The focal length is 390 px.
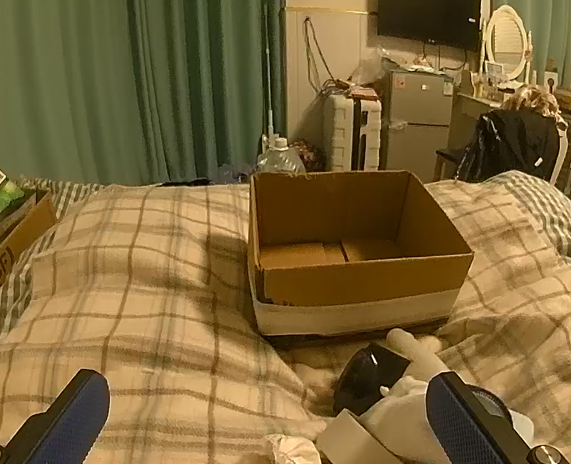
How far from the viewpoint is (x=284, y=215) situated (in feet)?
1.667

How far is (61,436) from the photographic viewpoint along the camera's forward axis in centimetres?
6.7

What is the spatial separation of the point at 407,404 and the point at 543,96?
171.5 centimetres

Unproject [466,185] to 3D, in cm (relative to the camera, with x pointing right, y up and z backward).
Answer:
(33.3, 9.0, -65.1)

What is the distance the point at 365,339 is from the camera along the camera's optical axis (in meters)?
0.393

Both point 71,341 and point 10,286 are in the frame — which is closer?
point 71,341

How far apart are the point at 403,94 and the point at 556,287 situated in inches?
72.18

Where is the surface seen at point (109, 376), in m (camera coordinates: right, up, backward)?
(-0.141, -0.115, -0.271)

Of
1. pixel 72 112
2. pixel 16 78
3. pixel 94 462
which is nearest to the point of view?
pixel 94 462

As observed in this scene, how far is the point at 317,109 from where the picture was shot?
236.4 cm

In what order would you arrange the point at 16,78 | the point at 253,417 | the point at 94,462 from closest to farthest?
1. the point at 94,462
2. the point at 253,417
3. the point at 16,78

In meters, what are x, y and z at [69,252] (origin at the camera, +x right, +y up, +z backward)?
(-0.244, -0.020, -0.388)

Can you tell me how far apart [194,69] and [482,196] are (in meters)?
2.103

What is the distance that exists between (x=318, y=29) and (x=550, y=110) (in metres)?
1.422

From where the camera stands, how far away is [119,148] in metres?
1.885

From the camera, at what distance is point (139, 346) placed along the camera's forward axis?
29.2 centimetres

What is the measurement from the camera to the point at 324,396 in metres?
0.340

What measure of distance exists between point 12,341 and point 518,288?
0.554 meters

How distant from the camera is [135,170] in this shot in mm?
2144

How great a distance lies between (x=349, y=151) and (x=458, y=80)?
38.64 inches

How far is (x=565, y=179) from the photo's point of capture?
222.5 cm

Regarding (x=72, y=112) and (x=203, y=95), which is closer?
(x=72, y=112)

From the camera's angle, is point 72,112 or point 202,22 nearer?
point 72,112
